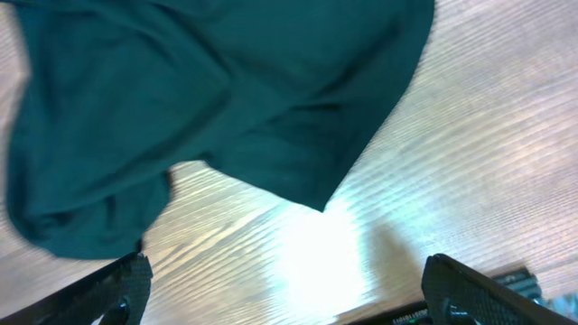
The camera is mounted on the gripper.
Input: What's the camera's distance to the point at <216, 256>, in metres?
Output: 0.389 m.
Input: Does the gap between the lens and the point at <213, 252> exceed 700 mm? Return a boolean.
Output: False
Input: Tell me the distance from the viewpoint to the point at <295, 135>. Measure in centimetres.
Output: 32.9 cm.
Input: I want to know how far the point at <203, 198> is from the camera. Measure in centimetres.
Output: 36.6 cm.
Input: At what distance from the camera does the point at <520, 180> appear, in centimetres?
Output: 32.4 cm.
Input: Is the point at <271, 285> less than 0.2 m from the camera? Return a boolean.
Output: False
